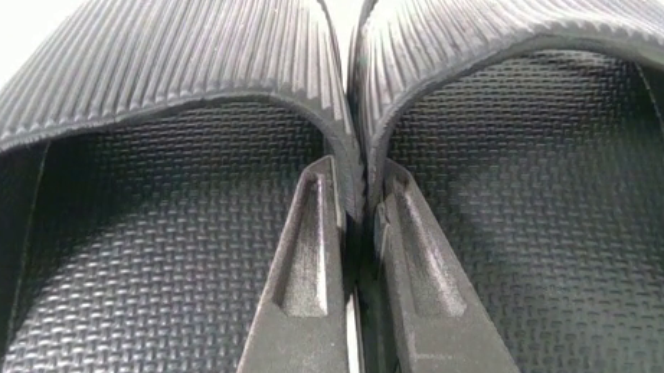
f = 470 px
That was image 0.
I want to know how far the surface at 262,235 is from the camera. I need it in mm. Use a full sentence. In camera coordinates, the surface at 262,235 has a depth of 136 mm.
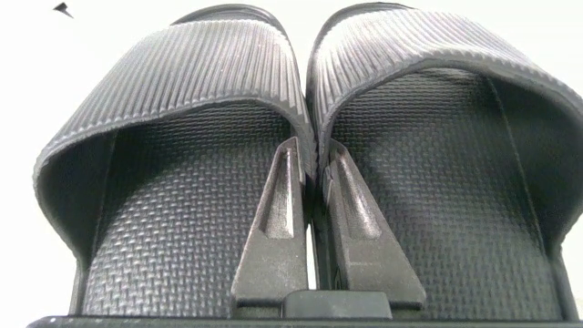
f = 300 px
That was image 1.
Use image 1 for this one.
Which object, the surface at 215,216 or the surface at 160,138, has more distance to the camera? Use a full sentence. In terms of distance to the camera, between the surface at 215,216 and the surface at 160,138 the larger belongs to the surface at 160,138.
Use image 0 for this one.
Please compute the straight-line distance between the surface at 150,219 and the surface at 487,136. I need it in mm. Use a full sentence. The 3D distance between the surface at 150,219 and the surface at 487,136 comes to 108 mm.
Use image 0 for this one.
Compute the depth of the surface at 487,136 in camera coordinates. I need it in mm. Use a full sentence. The distance between the lens and the surface at 487,136 is 150 mm.
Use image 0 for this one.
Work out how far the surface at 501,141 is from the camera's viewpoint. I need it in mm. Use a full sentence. Measured from the camera, the surface at 501,141 is 150 mm away.
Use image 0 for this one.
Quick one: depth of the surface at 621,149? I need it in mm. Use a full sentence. Seen from the camera, the surface at 621,149 lies at a depth of 147 mm.
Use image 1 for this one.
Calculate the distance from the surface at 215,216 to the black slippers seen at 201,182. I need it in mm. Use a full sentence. The estimated distance from the black slippers seen at 201,182 to the surface at 215,216 is 24 mm.
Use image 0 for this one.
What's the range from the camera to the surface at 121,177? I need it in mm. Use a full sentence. In camera coordinates, the surface at 121,177 has a depth of 146 mm.
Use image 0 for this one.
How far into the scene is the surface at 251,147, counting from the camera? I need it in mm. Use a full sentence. The surface at 251,147 appears at a camera distance of 147 mm.
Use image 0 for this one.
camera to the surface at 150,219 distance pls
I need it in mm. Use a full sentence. The surface at 150,219 appears at a camera distance of 141 mm.
